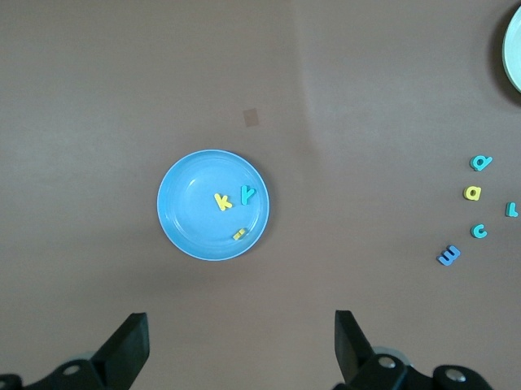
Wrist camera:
Measured side to side, is the blue plate at pixel (201, 229) larger than 5 in? Answer: Yes
